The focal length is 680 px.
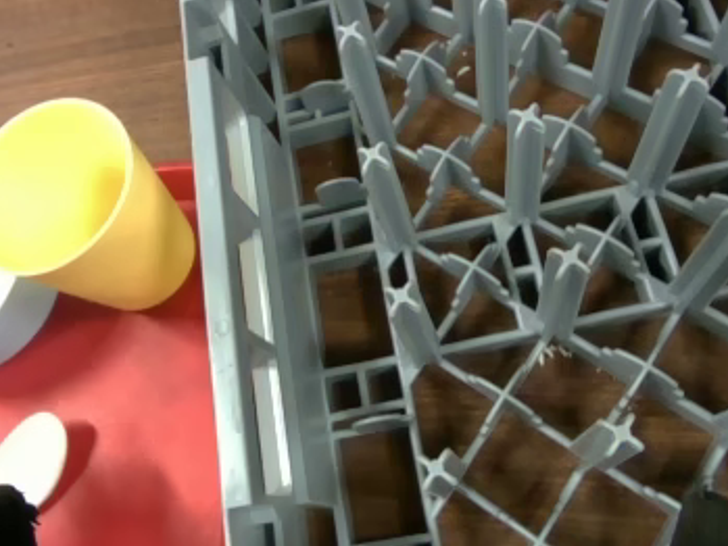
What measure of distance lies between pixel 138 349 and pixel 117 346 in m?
0.012

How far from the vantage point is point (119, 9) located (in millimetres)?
413

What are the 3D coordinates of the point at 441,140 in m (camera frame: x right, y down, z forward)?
(0.037, -0.063, 0.325)

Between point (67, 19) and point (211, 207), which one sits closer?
point (211, 207)

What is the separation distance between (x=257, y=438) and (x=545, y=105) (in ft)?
0.690

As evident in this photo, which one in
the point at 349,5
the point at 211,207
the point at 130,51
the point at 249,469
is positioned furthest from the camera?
the point at 130,51

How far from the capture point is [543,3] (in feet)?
1.110

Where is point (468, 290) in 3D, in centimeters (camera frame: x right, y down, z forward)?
(4.3, 0.7, 28.4)

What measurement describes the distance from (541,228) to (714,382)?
9.2 centimetres

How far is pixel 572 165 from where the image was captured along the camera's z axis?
1.008 ft

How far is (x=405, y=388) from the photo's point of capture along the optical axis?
28.3cm

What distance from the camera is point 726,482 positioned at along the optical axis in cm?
26.1

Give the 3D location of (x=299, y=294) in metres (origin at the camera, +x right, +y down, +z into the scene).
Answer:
(-0.028, 0.009, 0.290)

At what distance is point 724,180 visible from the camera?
29.1 centimetres

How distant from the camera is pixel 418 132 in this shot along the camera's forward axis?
1.078 feet

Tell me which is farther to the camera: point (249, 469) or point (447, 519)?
point (447, 519)

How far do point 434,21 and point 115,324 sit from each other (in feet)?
0.726

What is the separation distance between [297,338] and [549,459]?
0.114 m

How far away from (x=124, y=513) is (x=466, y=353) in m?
0.170

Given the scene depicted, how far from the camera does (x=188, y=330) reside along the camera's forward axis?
0.327 meters

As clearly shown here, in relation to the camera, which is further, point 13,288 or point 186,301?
point 186,301

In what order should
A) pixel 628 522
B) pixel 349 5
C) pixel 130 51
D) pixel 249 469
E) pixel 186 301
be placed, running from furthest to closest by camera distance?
pixel 130 51 → pixel 186 301 → pixel 349 5 → pixel 628 522 → pixel 249 469

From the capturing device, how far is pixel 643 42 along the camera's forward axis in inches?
12.58
